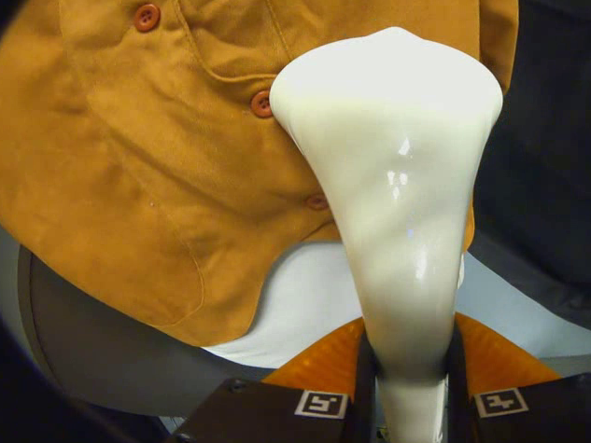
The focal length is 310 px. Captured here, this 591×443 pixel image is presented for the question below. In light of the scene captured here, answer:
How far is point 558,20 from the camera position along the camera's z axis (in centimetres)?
25.2

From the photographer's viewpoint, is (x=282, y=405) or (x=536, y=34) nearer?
(x=282, y=405)

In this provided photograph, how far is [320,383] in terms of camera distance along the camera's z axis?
0.301 ft

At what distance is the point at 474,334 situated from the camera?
0.342 ft

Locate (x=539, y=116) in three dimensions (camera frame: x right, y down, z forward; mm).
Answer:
(464, -240, 424)

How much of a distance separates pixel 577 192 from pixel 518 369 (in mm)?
644

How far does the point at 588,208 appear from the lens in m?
0.43

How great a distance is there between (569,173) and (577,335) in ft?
2.28

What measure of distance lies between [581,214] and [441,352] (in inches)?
26.56

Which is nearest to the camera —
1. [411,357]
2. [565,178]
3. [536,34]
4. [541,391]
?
[541,391]

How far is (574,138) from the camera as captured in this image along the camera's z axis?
0.38m

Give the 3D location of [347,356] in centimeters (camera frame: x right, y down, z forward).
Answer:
(1.5, 6.1, 10.9)

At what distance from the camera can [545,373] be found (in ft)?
0.21

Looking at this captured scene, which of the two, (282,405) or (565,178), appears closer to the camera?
(282,405)

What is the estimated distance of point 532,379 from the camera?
0.208 ft

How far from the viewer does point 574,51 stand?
26.8 cm

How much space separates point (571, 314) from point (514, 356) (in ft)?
3.26

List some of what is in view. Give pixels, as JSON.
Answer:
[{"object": "mustard shirt", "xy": [183, 121]}, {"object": "garment steamer", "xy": [395, 178]}]
